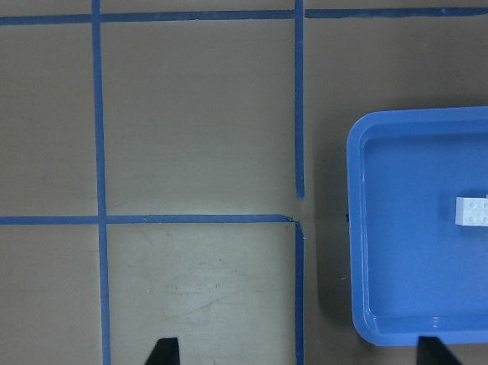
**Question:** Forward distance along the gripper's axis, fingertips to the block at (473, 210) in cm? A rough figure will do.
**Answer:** Approx. 29 centimeters.

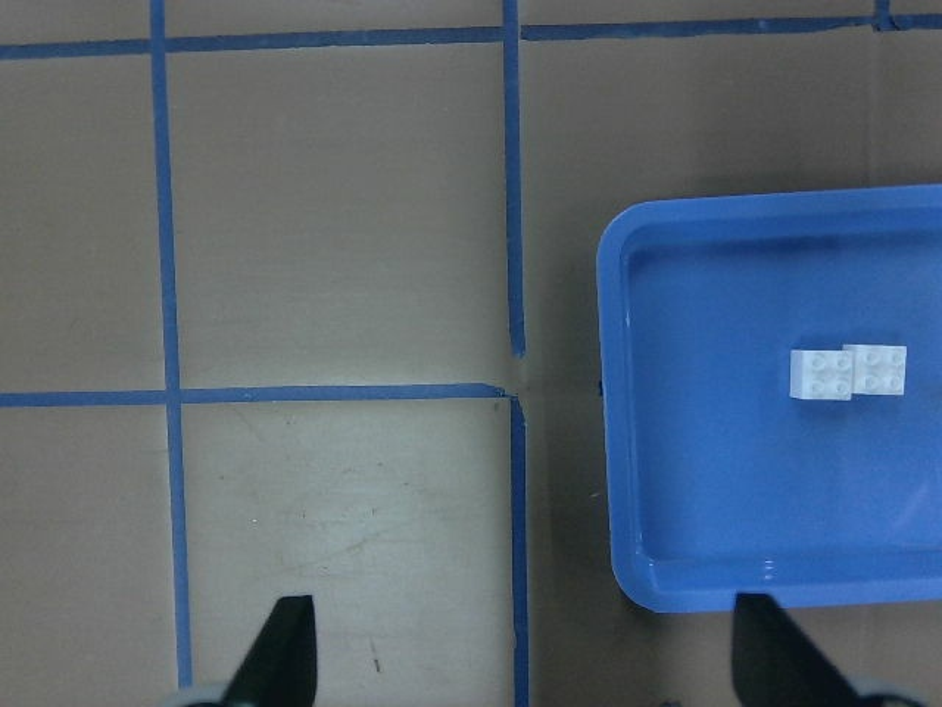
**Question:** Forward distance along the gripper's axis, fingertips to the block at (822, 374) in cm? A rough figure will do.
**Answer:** Approx. 29 centimeters.

